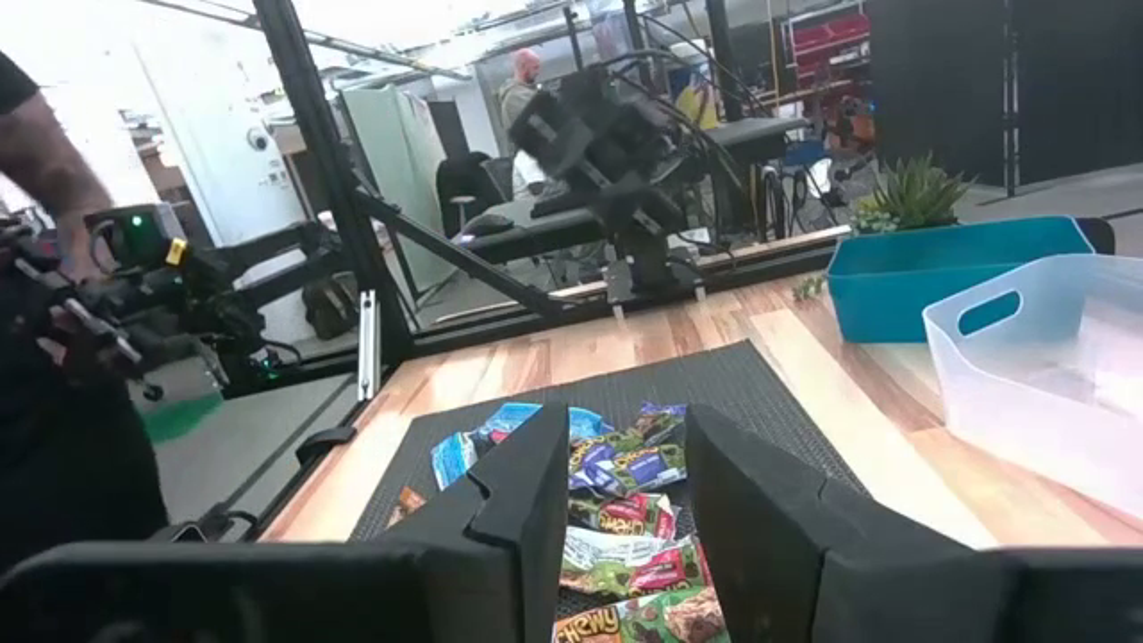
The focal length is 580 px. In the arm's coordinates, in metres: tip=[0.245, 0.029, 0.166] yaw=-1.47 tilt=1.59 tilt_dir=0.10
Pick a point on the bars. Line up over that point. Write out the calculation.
Bars: pixel (608, 518)
Where the gripper would land: below the image
Offset right in the image ≈ -0.026 m
Offset up in the image ≈ 0.195 m
Image right, in the arm's axes = (cos(yaw), sin(yaw)) = (cos(-1.47), sin(-1.47)) = (0.101, -0.995)
Image up, in the arm's axes = (-sin(yaw), cos(yaw)) = (0.995, 0.101)
Move = offset right · image right + offset up · image up = -0.026 · (0.101, -0.995) + 0.195 · (0.995, 0.101) = (0.191, 0.046) m
New position = tip + move = (0.245, 0.029) + (0.191, 0.046) = (0.436, 0.075) m
Distance to move = √(0.191² + 0.046²) = 0.196 m
Lined up to begin with (within 0.02 m)? 0.196 ≥ 0.02, so no
